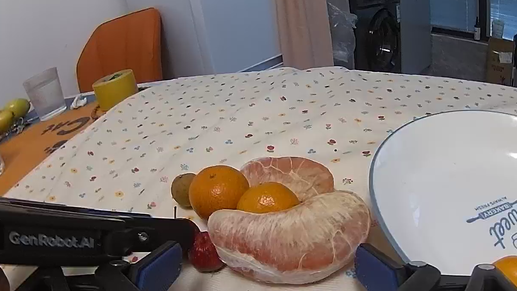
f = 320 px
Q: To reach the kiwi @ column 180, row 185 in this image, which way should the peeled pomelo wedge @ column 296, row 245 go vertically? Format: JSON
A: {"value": "up"}
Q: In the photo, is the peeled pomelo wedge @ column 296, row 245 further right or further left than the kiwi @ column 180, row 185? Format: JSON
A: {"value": "right"}
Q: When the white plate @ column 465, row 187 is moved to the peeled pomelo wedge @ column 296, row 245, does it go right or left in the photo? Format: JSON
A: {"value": "left"}
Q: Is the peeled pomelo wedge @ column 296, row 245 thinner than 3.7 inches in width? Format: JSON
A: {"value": true}
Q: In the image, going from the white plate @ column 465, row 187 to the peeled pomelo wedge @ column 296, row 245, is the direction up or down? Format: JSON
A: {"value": "down"}
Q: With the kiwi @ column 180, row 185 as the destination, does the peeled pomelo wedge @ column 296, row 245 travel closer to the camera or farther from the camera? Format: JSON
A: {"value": "farther"}
